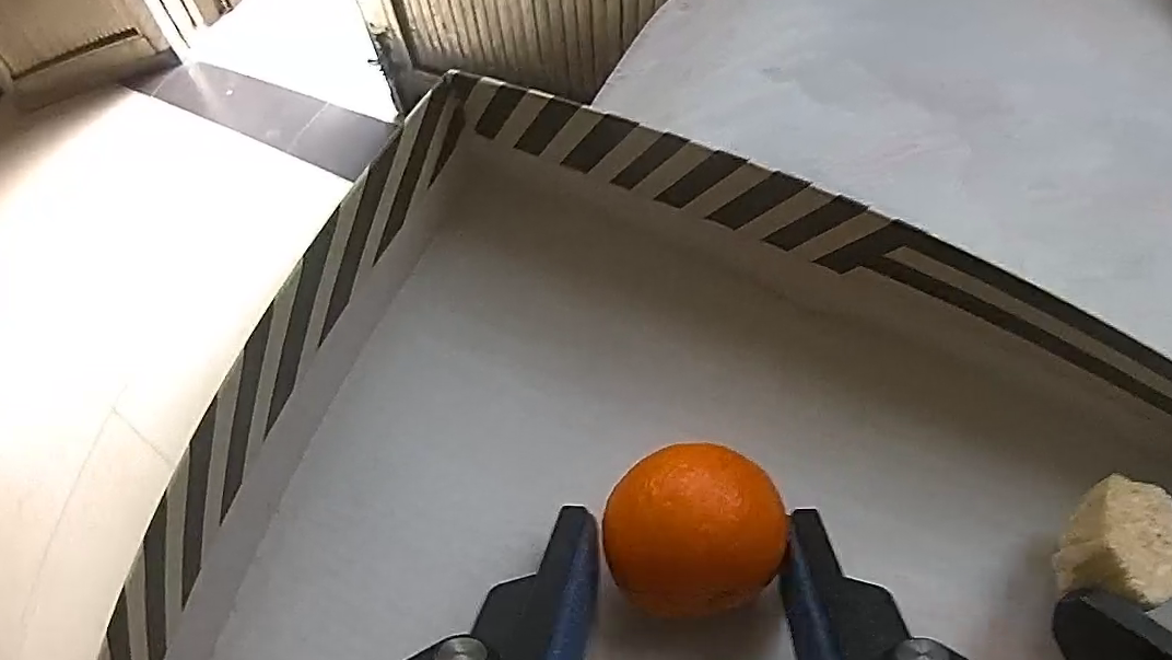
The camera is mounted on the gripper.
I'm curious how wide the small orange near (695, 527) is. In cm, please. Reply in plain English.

The small orange near (695, 527) is approximately 3.0 centimeters in width.

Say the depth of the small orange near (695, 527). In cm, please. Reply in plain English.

The camera sees the small orange near (695, 527) at a depth of 10.3 centimeters.

